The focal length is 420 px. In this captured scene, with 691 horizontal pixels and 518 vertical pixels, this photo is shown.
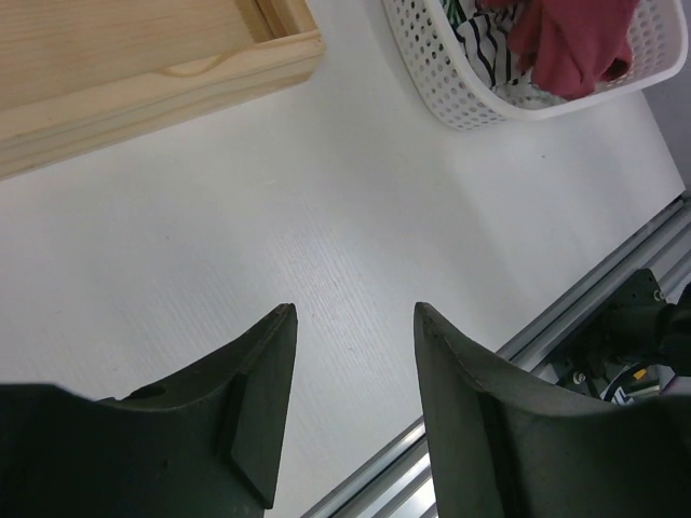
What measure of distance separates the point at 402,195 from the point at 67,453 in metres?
0.368

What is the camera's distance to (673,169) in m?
0.582

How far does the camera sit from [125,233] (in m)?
0.293

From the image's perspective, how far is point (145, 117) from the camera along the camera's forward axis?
0.926 feet

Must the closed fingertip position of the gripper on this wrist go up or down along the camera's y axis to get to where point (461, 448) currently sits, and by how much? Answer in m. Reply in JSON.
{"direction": "down", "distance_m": 0.018}

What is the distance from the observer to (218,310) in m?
0.312

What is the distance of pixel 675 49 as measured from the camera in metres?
0.469

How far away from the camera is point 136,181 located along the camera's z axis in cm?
30.0

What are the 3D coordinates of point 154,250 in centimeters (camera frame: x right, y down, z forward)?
(-14.0, -0.6, 29.9)

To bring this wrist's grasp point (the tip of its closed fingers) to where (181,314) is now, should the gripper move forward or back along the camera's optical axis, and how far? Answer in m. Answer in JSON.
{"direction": "forward", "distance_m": 0.152}

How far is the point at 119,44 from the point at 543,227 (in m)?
0.428

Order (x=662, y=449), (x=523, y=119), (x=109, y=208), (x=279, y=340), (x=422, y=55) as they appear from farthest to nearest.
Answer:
(x=422, y=55) → (x=523, y=119) → (x=109, y=208) → (x=279, y=340) → (x=662, y=449)

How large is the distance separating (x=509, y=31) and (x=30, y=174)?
1.378 ft

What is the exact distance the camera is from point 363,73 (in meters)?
0.390

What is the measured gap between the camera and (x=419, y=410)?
1.215ft

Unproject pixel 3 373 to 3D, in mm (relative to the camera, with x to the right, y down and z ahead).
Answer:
(-213, 70, 256)

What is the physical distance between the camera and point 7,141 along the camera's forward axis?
23.1cm

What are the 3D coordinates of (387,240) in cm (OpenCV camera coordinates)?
(3.2, -1.8, 37.8)

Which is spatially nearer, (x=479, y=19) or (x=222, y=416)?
(x=222, y=416)

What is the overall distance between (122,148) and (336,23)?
0.726 feet

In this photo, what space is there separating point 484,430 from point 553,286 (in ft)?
1.432

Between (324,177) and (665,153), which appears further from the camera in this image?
(665,153)

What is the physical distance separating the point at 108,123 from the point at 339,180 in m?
0.177

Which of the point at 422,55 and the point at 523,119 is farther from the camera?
the point at 422,55

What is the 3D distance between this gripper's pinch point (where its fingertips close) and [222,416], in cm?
8.2

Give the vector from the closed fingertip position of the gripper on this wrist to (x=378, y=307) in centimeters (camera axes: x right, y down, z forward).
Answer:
(2.3, 2.2, 21.7)

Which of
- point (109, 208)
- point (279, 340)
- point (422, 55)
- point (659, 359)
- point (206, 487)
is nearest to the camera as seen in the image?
point (206, 487)
